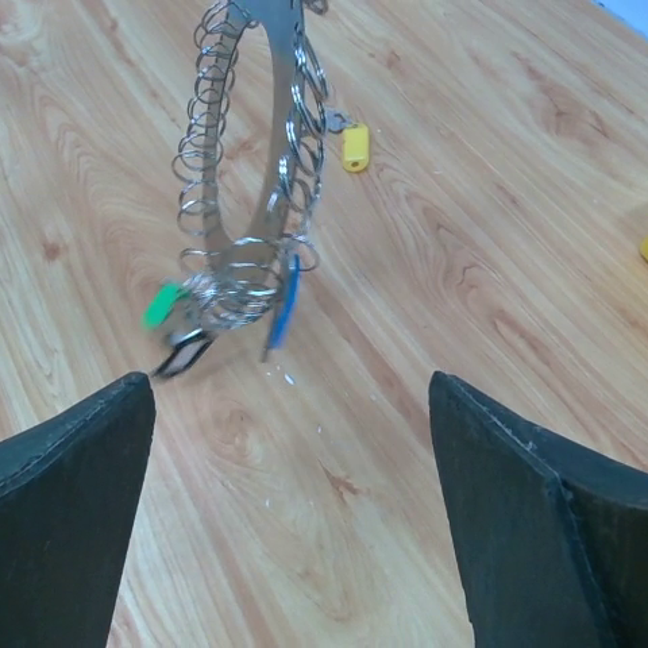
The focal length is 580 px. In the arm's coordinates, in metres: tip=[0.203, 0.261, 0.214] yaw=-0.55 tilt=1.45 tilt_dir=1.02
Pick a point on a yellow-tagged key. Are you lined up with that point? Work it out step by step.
Yellow-tagged key: at (357, 135)
Going straight down, the gripper lands at: (268, 552)
Error right in the image: about 0.064 m
Error up in the image: about 0.318 m
Image right, in the arm's axes = (cos(yaw), sin(yaw)) = (cos(-0.55), sin(-0.55)) = (0.853, -0.523)
Image up, in the arm's axes = (-sin(yaw), cos(yaw)) = (0.523, 0.853)
Move = error right * image right + error up * image up = 0.064 * (0.853, -0.523) + 0.318 * (0.523, 0.853) = (0.221, 0.238) m
Goal = tip + move = (0.203, 0.261) + (0.221, 0.238) = (0.424, 0.499) m
Length of the move = sqrt(0.221^2 + 0.238^2) = 0.325 m
Lined up (within 0.02 m)? 0.325 >= 0.02, so no
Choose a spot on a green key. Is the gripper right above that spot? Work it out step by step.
Green key: at (170, 293)
Going straight down, the gripper lands at: (268, 552)
Error right in the image: about -0.070 m
Error up in the image: about 0.164 m
Image right, in the arm's axes = (cos(yaw), sin(yaw)) = (cos(-0.55), sin(-0.55)) = (0.853, -0.523)
Image up, in the arm's axes = (-sin(yaw), cos(yaw)) = (0.523, 0.853)
Move = error right * image right + error up * image up = -0.070 * (0.853, -0.523) + 0.164 * (0.523, 0.853) = (0.026, 0.177) m
Goal = tip + move = (0.203, 0.261) + (0.026, 0.177) = (0.229, 0.438) m
Length of the move = sqrt(0.026^2 + 0.177^2) = 0.179 m
Lined up (within 0.02 m)? 0.179 >= 0.02, so no
